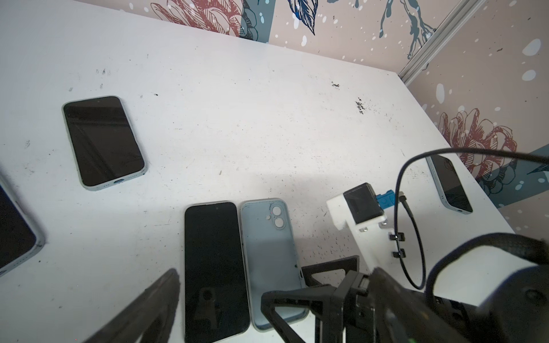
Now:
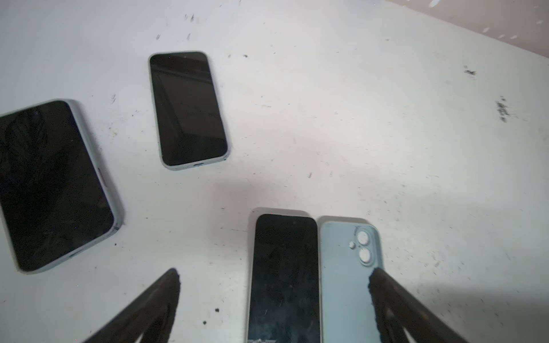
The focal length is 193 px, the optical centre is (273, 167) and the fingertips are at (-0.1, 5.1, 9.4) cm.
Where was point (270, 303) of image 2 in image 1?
[202, 271]
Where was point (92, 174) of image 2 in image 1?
[10, 206]
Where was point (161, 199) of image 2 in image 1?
[85, 215]
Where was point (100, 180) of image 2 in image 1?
[19, 210]
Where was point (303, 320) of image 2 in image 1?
[230, 276]
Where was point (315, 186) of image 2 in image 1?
[225, 179]
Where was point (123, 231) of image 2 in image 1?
[47, 249]
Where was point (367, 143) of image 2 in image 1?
[265, 142]
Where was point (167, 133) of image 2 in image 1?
[87, 163]
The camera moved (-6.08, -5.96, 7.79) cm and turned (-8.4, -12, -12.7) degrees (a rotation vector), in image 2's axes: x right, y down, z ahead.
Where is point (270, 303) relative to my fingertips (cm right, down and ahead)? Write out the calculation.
Match in image 1: (202, 271)
Lens distortion: small
With the camera's turn undone = (202, 271) rotated by (8.4, 12, 12.7) degrees = (232, 221)
Disparity in y = 221 - 303 = -82 px
Pixels from centre = 221 - 167 = 54 px
Depth = (focal length * move down - pixels from centre * move ahead) / disparity = (193 * (-5.96) - 54 * 7.79) / (-82) = (-1150.28 - 420.66) / (-82) = -1570.94 / (-82) = 19.2 cm
Right of the camera: about -0.3 cm
Down from the camera: about 12.7 cm
Offset = (right, down, depth) - fingertips = (-0.3, 12.7, 19.2) - (-0.1, 5.1, 9.4) = (-0.2, 7.6, 9.8) cm
Is that point where the fingertips would close? no
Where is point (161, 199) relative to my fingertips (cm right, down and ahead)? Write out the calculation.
Match in image 1: (85, 215)
Lens distortion: small
With the camera's turn undone = (85, 215) rotated by (8.4, 12, 12.7) degrees = (150, 150)
Disparity in y = 150 - 199 = -49 px
Pixels from centre = 150 - 167 = -17 px
Depth = (focal length * move down - pixels from centre * move ahead) / disparity = (193 * (-5.96) - (-17) * 7.79) / (-49) = (-1150.28 - (-132.43)) / (-49) = -1017.85 / (-49) = 20.8 cm
Right of the camera: about -12.0 cm
Down from the camera: about 3.2 cm
Offset = (right, down, depth) - fingertips = (-12.0, 3.2, 20.8) - (-0.1, 5.1, 9.4) = (-11.9, -1.9, 11.4) cm
Is that point where the fingertips would close? no
